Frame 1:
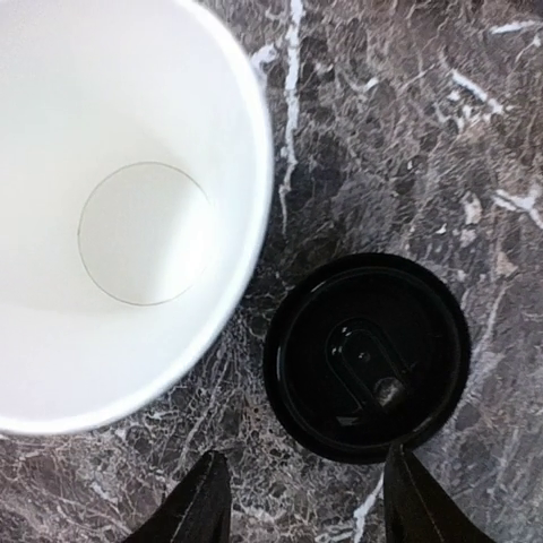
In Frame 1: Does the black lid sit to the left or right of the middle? right
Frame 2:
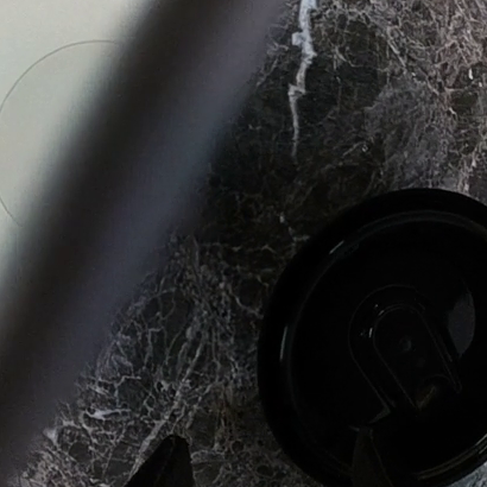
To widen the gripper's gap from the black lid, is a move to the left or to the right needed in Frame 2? left
